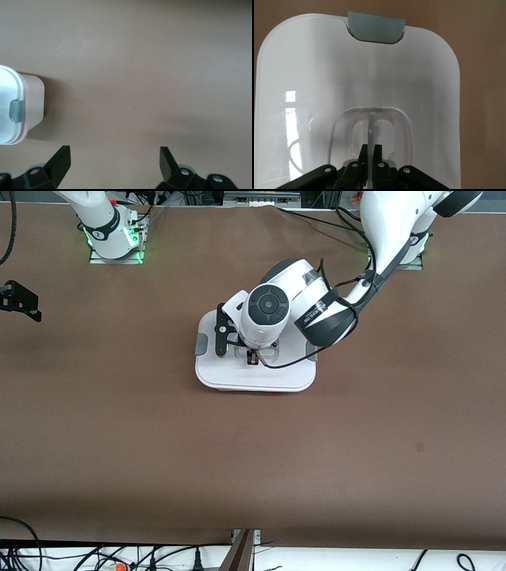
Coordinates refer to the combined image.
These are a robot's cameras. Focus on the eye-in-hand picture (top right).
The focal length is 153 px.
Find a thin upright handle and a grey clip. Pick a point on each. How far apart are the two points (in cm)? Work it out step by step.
Thin upright handle: pixel (371, 122), depth ≈ 18.4 cm
Grey clip: pixel (376, 28), depth ≈ 19.6 cm
Gap in the image plane ≈ 11.8 cm
Depth gap = 19.6 - 18.4 = 1.2 cm
Total distance = sqrt(gap in the image plane^2 + depth gap^2) = sqrt(11.8^2 + 1.2^2) = 11.9 cm
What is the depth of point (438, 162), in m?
0.218
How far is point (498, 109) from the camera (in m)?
0.420
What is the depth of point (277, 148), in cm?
17.5
